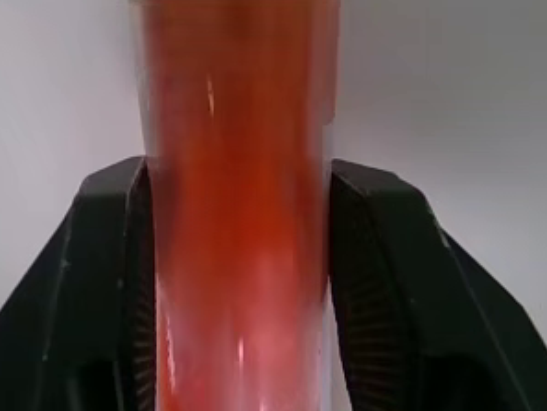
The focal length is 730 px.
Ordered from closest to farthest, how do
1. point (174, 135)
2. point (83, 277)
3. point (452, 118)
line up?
point (83, 277) < point (174, 135) < point (452, 118)

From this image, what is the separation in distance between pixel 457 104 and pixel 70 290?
67 mm

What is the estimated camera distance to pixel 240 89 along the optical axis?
3.40 inches

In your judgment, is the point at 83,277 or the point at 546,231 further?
the point at 546,231

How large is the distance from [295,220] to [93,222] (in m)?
0.03

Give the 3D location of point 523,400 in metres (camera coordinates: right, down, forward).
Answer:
(0.021, 0.017, 0.068)

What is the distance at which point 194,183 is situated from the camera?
92mm

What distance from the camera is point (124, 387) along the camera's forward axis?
0.07 metres

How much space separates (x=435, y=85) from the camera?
11.0cm

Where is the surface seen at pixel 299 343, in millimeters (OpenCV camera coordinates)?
(3, 19, 103)

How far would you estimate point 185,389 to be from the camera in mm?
105

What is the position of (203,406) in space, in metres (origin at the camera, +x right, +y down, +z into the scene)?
(-0.010, 0.028, 0.104)

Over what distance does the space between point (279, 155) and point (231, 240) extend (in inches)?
0.49

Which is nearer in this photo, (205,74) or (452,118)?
(205,74)

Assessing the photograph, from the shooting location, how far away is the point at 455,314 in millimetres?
73

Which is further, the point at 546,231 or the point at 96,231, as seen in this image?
the point at 546,231

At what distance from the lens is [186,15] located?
85 mm

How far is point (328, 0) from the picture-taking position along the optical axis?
91 millimetres

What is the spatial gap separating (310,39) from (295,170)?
16 millimetres

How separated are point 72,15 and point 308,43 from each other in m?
0.04

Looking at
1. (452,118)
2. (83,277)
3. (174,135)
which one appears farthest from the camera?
(452,118)

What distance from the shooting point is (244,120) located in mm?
88
